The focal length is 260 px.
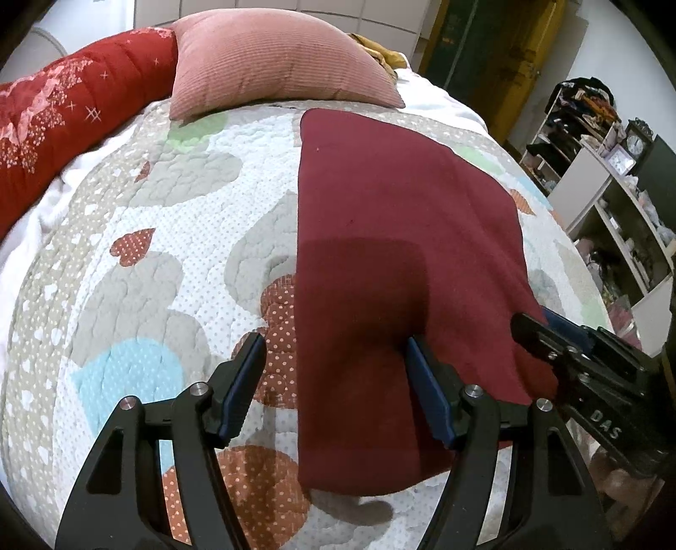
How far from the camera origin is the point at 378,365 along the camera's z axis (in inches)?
4.28

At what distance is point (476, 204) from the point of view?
0.17m

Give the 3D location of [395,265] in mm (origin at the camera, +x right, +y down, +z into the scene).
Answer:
(29, -5, 123)

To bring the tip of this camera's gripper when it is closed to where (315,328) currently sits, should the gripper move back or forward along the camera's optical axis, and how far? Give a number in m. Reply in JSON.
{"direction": "back", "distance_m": 0.020}

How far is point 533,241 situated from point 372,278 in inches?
10.72

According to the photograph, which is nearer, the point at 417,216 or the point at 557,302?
the point at 417,216

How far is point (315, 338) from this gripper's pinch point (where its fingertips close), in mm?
24

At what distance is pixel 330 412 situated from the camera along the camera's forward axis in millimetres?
100

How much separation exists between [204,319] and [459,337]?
14.9 cm

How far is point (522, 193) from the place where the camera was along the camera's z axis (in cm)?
32.6

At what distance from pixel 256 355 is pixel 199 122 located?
31.4 centimetres

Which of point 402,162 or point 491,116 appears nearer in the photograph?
point 402,162

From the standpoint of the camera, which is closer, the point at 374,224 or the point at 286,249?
the point at 374,224

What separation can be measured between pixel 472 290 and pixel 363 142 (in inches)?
4.80

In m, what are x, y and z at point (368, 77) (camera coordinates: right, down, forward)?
(0.058, -0.342, 0.350)

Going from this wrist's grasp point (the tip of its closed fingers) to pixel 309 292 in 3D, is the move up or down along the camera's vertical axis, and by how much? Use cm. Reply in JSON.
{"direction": "up", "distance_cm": 2.8}

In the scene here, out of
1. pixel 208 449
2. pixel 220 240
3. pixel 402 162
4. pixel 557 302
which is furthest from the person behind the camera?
pixel 557 302

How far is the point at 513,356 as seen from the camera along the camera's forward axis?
0.13 m

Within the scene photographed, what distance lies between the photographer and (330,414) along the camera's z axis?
9.9cm

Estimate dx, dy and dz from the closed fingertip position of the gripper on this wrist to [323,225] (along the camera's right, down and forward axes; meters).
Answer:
(-0.006, -0.061, 0.002)

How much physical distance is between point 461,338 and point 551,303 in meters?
0.18

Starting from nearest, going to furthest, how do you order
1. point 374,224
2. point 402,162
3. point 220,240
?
1. point 374,224
2. point 402,162
3. point 220,240

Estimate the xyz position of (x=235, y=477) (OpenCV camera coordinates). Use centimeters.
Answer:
(-5.0, 10.2, 9.7)

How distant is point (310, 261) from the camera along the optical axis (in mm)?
124

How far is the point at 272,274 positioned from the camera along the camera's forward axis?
174 mm

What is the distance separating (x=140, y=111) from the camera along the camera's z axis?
303 mm
